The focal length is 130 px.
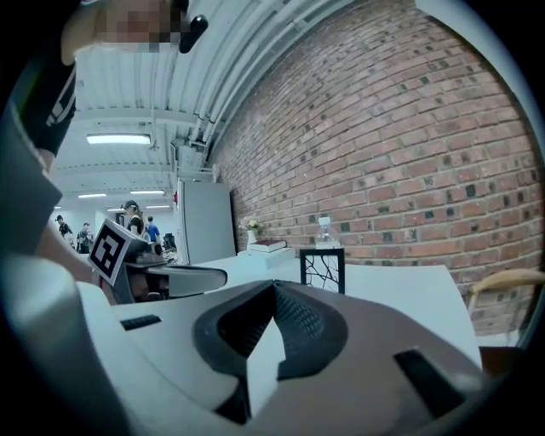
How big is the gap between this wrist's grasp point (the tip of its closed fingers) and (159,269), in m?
0.129

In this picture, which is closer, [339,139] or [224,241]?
[339,139]

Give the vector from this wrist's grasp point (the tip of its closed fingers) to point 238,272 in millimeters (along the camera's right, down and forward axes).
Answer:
(-182, 261, 537)

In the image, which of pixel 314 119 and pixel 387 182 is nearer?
pixel 387 182

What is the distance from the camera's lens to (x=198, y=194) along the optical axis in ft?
3.985

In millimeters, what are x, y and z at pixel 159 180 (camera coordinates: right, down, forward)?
(-3660, -1065, 3280)

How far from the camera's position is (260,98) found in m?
1.024

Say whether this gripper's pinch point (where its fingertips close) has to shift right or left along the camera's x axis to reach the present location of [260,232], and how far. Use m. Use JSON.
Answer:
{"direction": "left", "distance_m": 0.105}

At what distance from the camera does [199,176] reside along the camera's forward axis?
72.62 inches

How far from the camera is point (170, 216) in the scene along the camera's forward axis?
4028 mm

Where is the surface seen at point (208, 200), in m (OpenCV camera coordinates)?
(-0.687, -0.142, 1.271)

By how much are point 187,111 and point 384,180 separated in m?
2.687

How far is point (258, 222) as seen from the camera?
1032 millimetres

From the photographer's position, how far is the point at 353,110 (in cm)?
45.2

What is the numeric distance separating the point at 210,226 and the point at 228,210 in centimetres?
27.3

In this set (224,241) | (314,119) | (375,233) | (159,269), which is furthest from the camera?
(224,241)

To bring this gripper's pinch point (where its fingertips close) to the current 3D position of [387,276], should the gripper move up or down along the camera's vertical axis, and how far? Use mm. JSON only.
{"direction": "down", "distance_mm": 165}

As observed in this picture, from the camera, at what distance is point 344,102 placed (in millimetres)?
475

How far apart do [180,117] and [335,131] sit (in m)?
2.359

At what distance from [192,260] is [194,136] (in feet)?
6.418

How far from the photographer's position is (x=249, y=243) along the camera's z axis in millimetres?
1006

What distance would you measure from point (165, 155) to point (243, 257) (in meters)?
3.490

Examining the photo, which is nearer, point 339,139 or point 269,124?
point 339,139

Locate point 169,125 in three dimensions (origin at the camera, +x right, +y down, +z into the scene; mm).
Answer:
(-1927, -1638, 1701)

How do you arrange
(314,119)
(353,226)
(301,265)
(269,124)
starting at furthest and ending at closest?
(269,124) > (314,119) > (353,226) > (301,265)

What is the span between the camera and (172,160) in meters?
2.362

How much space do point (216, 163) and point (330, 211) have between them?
2160 mm
